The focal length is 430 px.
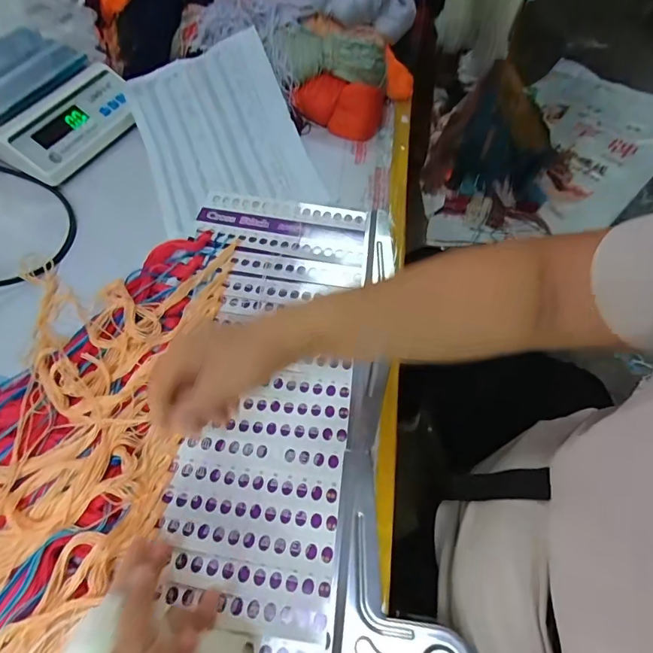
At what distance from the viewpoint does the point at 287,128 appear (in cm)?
59.8

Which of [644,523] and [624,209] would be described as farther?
[624,209]

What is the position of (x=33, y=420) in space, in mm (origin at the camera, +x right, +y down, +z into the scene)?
(-275, 88, 400)

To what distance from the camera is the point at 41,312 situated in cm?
47.7

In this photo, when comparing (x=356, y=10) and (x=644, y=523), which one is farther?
(x=356, y=10)

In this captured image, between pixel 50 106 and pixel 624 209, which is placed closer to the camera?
pixel 50 106

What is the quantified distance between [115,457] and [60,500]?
5.3 centimetres

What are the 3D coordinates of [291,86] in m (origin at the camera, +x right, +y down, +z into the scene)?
(-0.049, -0.335, 0.595)

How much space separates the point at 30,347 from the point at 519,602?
0.51 metres

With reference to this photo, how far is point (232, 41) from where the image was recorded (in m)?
0.59

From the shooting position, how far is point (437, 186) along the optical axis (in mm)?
1385

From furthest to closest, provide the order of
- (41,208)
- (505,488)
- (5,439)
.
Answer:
(41,208), (5,439), (505,488)

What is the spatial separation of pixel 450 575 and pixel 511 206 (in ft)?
3.65

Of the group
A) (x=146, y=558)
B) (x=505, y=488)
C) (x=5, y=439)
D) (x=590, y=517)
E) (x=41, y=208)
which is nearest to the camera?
(x=590, y=517)

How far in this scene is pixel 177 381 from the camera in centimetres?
33.7

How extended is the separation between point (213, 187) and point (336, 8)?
31.1 cm

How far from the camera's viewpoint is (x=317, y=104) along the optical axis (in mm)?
586

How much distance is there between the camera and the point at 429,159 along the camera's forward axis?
136.2cm

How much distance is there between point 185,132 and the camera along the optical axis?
23.58 inches

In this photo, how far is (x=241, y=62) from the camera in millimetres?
589

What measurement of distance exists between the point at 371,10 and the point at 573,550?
0.66m

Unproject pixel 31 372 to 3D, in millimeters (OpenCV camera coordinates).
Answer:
(-301, 47, 435)

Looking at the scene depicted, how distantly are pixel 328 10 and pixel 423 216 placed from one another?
73.4 cm
